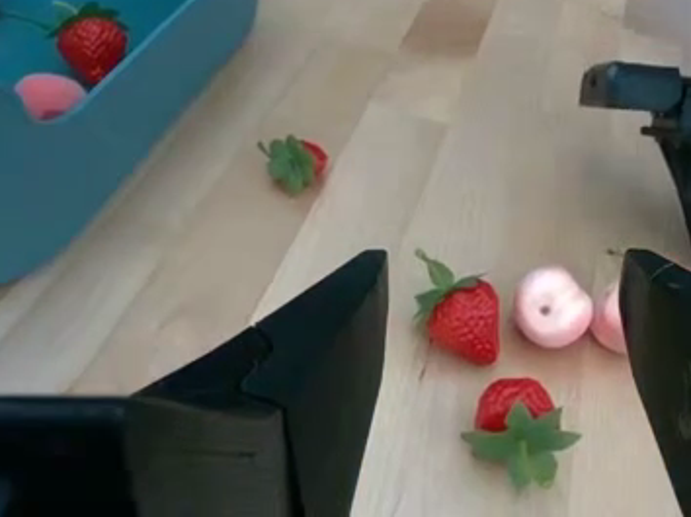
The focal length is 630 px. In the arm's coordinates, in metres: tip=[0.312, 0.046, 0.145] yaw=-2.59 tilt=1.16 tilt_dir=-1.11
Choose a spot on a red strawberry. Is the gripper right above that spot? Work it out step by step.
Red strawberry: pixel (88, 32)
Going straight down, the gripper lands: below the picture
Gap right in the picture: about -0.167 m
Gap up in the picture: about 0.213 m
Picture right, in the arm's axes = (cos(yaw), sin(yaw)) = (cos(-2.59), sin(-2.59)) = (-0.852, -0.524)
Picture up, in the arm's axes = (-sin(yaw), cos(yaw)) = (0.524, -0.852)
Move = gap right * picture right + gap up * picture up = -0.167 * (-0.852, -0.524) + 0.213 * (0.524, -0.852) = (0.254, -0.094) m
Goal = tip + move = (0.312, 0.046) + (0.254, -0.094) = (0.566, -0.048) m
Length of the move = sqrt(0.254^2 + (-0.094)^2) = 0.271 m
Lined up (within 0.02 m)? 0.271 >= 0.02, so no
